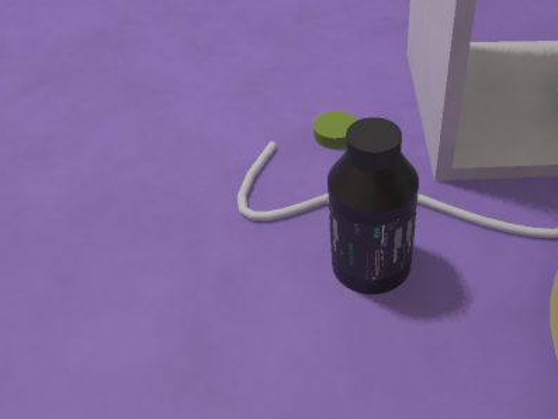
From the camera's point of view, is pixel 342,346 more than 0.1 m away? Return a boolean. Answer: true
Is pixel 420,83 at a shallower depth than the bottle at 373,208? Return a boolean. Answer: false
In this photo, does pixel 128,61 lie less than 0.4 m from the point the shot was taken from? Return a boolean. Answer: false
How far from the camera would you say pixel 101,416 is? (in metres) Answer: ~0.328 m
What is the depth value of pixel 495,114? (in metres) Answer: ~0.454 m
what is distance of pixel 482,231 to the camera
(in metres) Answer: ~0.384 m
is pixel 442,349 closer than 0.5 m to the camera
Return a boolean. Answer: true
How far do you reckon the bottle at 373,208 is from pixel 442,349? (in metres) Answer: ~0.095 m
